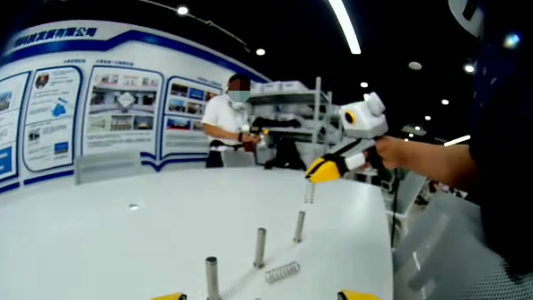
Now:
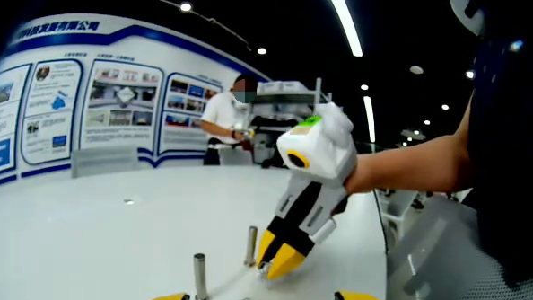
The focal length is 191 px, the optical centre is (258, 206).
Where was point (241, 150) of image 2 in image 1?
[244, 151]
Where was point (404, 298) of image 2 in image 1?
[410, 294]
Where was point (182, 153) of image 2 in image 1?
[184, 156]
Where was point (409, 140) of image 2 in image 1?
[411, 136]
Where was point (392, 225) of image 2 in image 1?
[396, 221]
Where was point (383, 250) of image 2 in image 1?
[388, 246]
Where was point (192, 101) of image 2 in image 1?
[193, 104]
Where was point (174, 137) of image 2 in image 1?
[176, 141]
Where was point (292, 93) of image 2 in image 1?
[291, 93]
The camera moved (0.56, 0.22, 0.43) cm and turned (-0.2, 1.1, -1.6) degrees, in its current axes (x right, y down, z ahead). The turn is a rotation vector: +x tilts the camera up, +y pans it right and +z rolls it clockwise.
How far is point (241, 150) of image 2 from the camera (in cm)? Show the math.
Match in image 1: (244, 151)
Lens distortion: small
Corrected for the turn = (244, 151) rotated by (0.2, -1.1, 1.6) degrees = (242, 150)
Shift in x = 242 − 241 = 1 px, too small to triangulate
Depth ≈ 175.6 cm
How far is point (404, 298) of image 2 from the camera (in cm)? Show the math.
Match in image 1: (410, 294)
Lens distortion: too large to triangulate
Depth ≈ 21.4 cm
